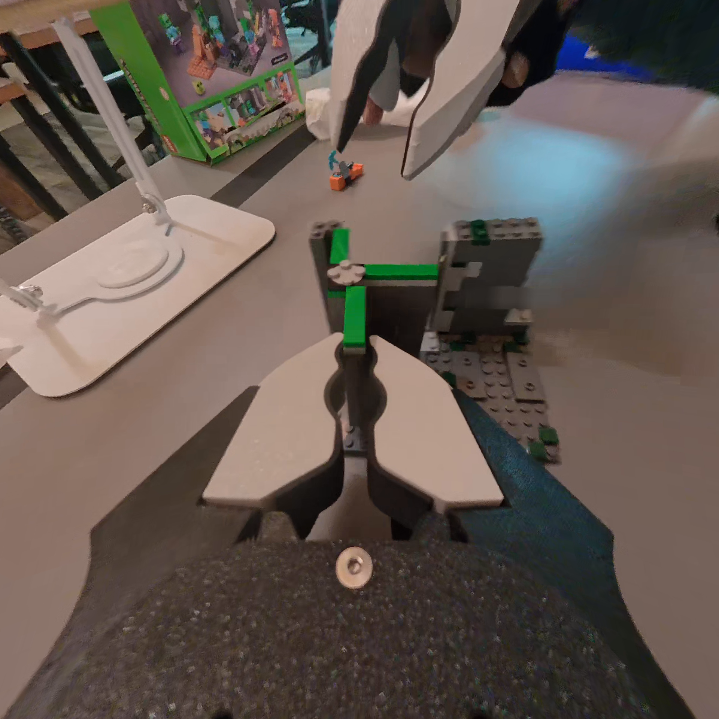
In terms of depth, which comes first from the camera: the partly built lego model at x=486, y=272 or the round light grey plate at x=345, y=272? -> The round light grey plate
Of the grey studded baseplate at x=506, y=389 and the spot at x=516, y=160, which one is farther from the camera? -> The spot at x=516, y=160
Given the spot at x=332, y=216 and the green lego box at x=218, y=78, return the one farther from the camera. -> The green lego box at x=218, y=78
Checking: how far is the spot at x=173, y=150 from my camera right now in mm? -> Around 413 mm
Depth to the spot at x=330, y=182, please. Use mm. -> Around 328 mm
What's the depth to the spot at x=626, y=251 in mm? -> Around 237 mm
